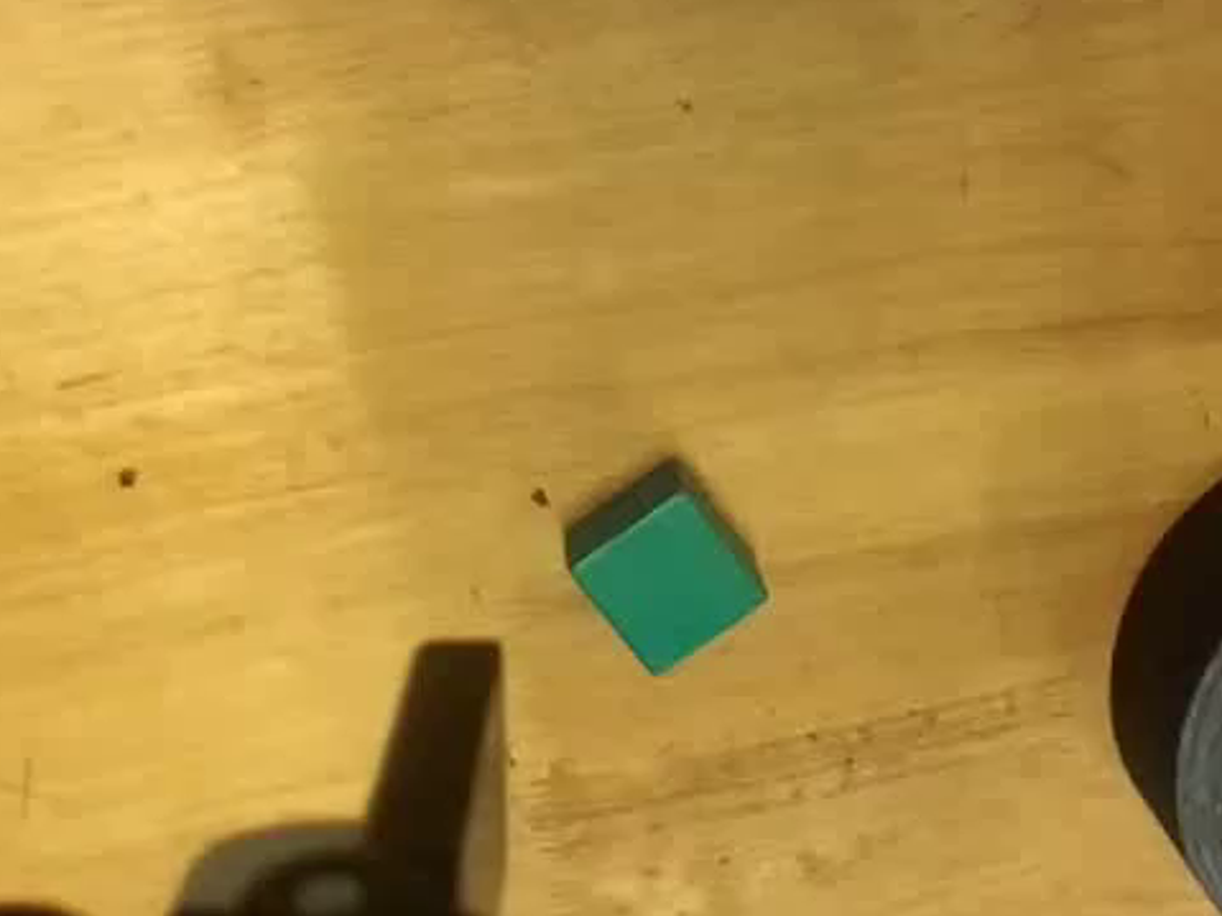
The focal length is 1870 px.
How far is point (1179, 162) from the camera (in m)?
0.418
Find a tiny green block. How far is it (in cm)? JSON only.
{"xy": [659, 562], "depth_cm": 41.2}
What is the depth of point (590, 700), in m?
0.449
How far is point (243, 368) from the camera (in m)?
0.414
